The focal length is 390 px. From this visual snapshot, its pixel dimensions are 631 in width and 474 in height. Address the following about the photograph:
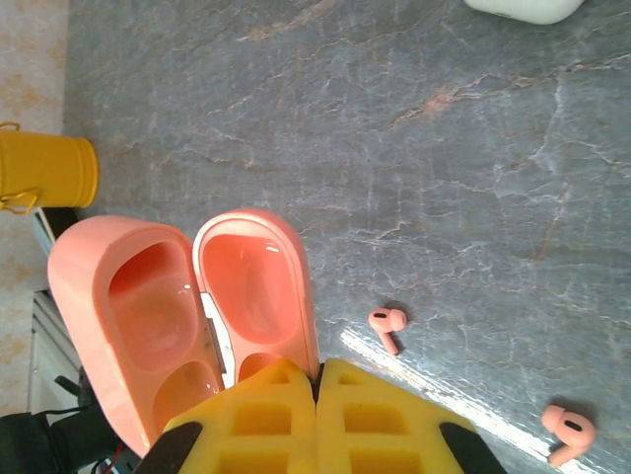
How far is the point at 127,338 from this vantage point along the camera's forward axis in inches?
2.96

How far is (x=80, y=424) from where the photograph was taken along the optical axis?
44.3 centimetres

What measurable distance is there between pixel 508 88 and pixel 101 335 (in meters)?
0.211

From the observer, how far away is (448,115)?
21.8 centimetres

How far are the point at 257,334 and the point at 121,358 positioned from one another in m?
0.026

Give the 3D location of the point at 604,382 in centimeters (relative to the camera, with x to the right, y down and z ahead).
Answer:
(13.6, 7.1, 18.1)

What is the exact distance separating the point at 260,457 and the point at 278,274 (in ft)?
0.102

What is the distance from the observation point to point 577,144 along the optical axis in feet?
0.598

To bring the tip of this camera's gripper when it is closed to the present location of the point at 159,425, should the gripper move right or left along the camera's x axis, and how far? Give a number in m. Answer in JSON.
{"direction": "left", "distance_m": 0.034}

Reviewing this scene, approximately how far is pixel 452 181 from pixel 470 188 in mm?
11

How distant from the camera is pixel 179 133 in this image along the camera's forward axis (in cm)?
37.5

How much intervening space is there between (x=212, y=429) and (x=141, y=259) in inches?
1.43

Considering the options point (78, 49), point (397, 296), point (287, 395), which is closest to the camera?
point (287, 395)

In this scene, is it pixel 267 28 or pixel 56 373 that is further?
pixel 56 373

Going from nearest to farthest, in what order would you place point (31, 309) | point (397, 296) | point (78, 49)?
point (397, 296) < point (78, 49) < point (31, 309)

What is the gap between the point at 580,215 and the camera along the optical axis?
0.183 meters

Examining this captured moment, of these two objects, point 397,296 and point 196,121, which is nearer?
point 397,296

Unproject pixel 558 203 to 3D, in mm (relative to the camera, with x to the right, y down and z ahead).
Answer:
(118, -15, 188)

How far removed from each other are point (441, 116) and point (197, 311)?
0.187 meters

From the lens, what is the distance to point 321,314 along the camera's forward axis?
0.925 feet

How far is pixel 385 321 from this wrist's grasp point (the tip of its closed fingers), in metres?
0.150

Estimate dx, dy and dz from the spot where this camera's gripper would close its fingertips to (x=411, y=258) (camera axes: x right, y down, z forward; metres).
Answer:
(0.056, -0.020, 0.144)

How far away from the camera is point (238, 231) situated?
0.237 ft

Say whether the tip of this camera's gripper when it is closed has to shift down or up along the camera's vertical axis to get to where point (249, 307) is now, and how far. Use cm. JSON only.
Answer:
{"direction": "up", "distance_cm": 2.0}

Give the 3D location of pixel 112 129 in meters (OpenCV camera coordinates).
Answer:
(-0.247, -0.124, 0.457)

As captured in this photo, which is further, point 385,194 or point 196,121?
point 196,121

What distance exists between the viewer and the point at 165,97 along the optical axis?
38.6 cm
